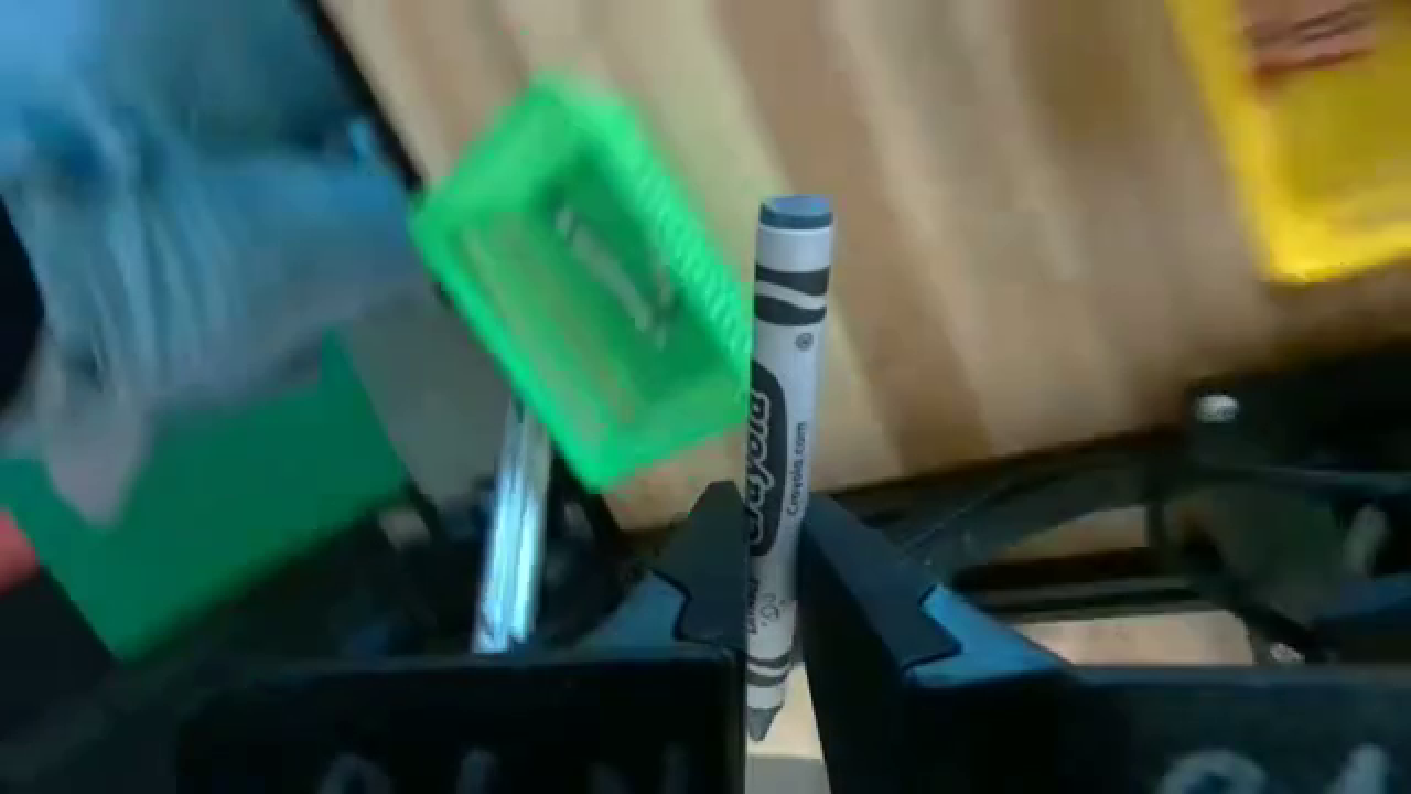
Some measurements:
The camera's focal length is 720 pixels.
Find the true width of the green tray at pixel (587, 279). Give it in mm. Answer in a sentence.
Width-wise, the green tray at pixel (587, 279) comes in at 157mm.
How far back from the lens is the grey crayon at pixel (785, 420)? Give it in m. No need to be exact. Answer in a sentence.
Looking through the camera, the grey crayon at pixel (785, 420) is about 0.09m away.
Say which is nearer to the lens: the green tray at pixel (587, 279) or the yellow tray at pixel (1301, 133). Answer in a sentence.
Of the green tray at pixel (587, 279) and the yellow tray at pixel (1301, 133), the camera is closer to the yellow tray.
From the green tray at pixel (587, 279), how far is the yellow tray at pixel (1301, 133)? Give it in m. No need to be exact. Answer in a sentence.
As the crow flies, the green tray at pixel (587, 279) to the yellow tray at pixel (1301, 133) is 0.28m.
